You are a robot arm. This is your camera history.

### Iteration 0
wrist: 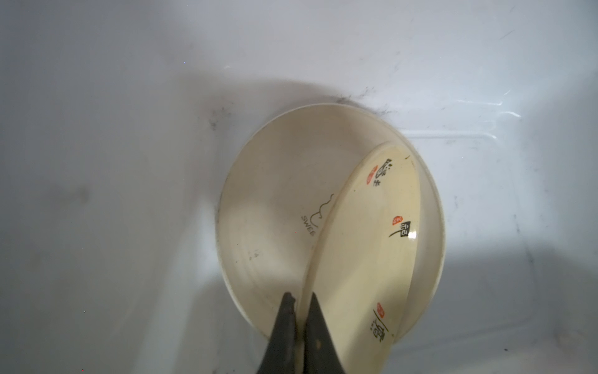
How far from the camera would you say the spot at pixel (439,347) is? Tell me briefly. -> Maybe 20 centimetres.

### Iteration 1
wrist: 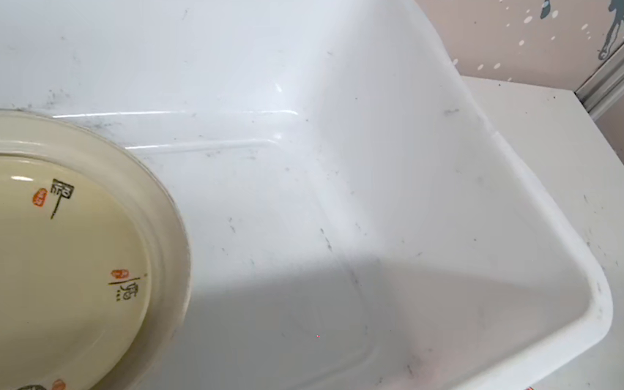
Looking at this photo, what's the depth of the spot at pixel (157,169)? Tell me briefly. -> 37 centimetres or so.
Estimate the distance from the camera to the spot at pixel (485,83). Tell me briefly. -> Approximately 67 centimetres.
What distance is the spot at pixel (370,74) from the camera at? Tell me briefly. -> Depth: 39 centimetres.
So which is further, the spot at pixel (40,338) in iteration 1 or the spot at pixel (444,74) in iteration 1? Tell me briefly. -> The spot at pixel (444,74) in iteration 1 is further.
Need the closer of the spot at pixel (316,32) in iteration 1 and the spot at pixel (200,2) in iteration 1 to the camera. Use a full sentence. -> The spot at pixel (200,2) in iteration 1 is nearer the lens.
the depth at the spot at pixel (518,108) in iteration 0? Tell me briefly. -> Approximately 25 centimetres.
